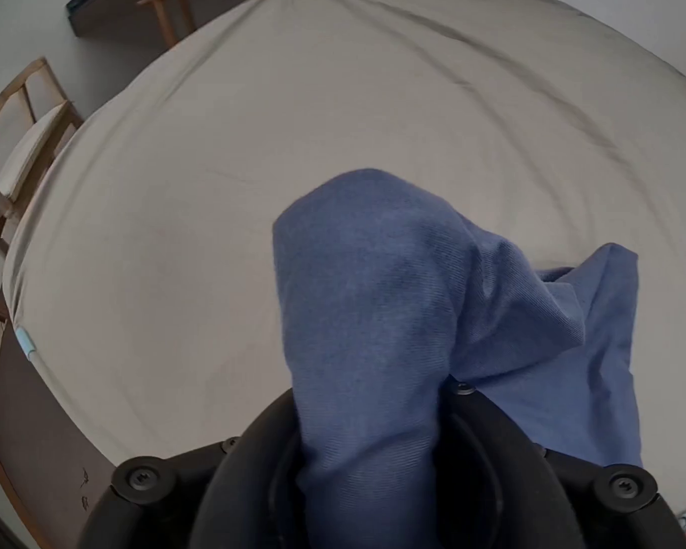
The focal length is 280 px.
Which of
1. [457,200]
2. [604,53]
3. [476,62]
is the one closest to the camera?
[457,200]

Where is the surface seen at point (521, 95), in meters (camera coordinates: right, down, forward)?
(0.208, -0.214, 0.247)

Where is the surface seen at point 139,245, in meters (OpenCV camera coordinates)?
(-0.189, -0.021, 0.222)

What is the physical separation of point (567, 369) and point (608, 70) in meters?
0.628

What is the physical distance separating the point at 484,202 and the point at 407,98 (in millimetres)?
148

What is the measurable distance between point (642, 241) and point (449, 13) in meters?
0.529

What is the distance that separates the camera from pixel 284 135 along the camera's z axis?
246mm

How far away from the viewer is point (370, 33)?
12.83 inches

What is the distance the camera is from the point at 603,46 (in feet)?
1.144

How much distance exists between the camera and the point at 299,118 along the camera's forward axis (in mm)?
254

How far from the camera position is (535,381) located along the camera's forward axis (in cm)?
13.8

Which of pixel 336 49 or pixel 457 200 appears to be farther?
pixel 336 49

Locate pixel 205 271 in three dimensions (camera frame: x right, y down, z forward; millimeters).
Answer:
(-106, 0, 206)

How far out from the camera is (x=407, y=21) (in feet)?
1.127

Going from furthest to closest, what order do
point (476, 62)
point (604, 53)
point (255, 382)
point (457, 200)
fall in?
1. point (604, 53)
2. point (476, 62)
3. point (457, 200)
4. point (255, 382)

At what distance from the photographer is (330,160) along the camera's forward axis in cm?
22.8

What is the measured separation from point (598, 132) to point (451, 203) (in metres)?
0.255

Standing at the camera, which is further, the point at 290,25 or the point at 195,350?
the point at 290,25

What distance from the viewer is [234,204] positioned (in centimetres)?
22.4

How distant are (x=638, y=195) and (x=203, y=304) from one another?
16.84 inches

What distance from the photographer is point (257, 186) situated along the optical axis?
0.227 metres

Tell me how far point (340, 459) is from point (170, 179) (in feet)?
0.930

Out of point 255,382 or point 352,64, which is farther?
point 352,64
